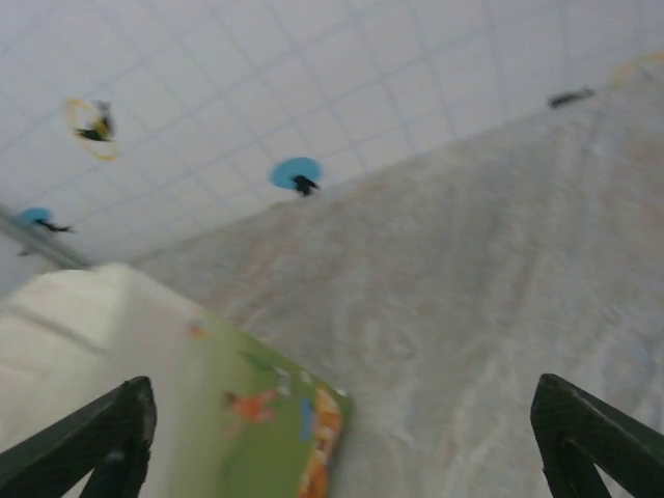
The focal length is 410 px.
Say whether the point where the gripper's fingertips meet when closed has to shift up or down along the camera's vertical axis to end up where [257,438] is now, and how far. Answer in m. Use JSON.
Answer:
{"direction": "down", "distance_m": 0.090}

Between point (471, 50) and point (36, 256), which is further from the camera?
point (36, 256)

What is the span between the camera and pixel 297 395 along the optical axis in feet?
1.041

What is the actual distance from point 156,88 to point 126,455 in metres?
0.574

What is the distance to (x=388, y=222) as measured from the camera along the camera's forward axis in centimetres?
51.9

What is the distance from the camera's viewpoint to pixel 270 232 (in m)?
0.640

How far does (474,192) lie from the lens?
0.476 m

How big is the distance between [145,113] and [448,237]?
0.459m

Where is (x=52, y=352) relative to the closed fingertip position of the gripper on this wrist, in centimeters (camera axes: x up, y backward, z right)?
(-1.7, -10.8, -14.5)

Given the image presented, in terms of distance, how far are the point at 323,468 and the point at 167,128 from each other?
510mm

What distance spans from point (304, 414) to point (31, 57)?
576 millimetres

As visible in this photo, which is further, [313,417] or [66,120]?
[66,120]

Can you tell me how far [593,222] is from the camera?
380 millimetres

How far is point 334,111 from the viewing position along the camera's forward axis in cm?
55.5

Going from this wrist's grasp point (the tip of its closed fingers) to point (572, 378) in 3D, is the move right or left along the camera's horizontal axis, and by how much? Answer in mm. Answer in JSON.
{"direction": "right", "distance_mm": 183}

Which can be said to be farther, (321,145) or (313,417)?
(321,145)

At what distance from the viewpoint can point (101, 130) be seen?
61.3cm

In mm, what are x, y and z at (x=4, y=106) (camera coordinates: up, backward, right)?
(211, -591, -488)

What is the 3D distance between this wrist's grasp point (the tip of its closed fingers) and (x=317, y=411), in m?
0.262

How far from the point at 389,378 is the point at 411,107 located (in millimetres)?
350

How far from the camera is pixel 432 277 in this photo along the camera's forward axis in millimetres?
437

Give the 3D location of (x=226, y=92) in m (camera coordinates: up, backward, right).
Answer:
(0.212, -0.548, -0.148)

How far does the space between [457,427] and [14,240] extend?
0.888 m

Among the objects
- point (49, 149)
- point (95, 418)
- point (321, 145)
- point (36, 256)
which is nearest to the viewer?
point (95, 418)

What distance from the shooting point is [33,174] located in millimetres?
699

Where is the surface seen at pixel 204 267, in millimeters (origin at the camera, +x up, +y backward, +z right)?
(-29, -679, -219)

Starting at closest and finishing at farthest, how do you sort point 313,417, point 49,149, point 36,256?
point 313,417 < point 49,149 < point 36,256
